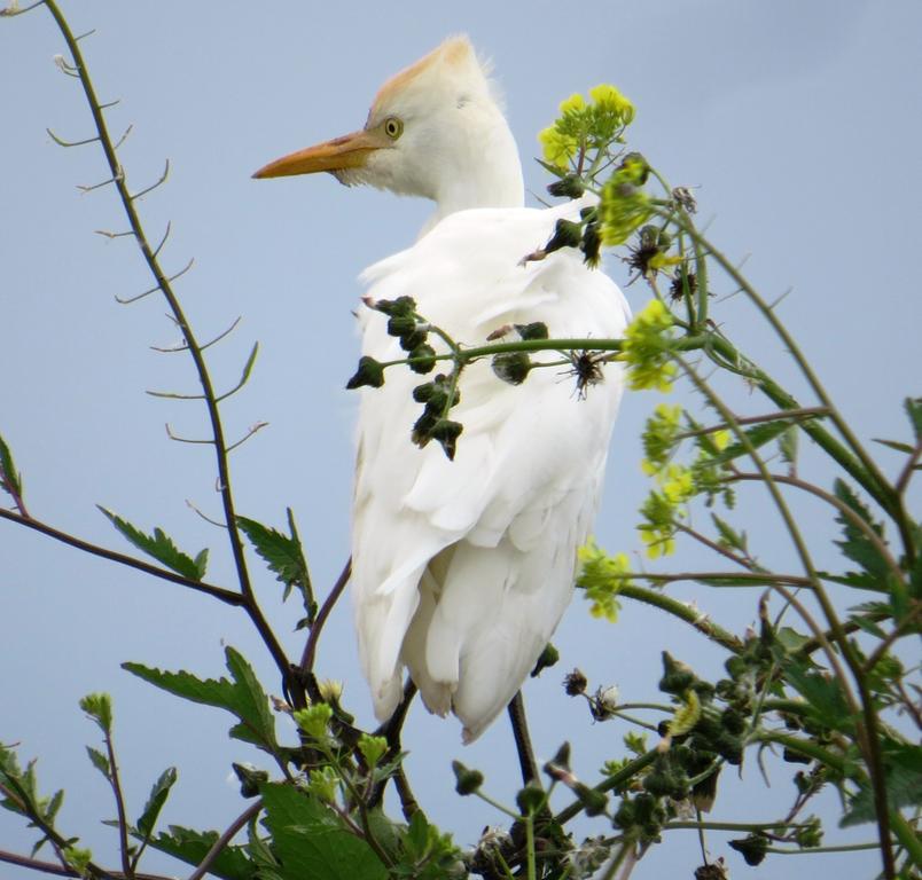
[request] Compute the depth of the green leaf near column 223, row 697 in camera coordinates. Give it in cm. A rough figure will do.
[reply] I'd estimate 90 centimetres.
